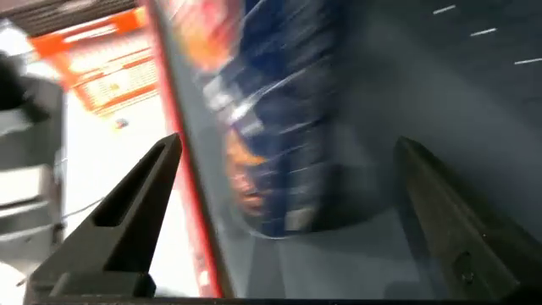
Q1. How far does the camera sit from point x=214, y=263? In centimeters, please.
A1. 19.6 centimeters

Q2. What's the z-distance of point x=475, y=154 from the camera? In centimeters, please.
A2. 24.5 centimeters

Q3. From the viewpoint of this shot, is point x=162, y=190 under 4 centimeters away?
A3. no

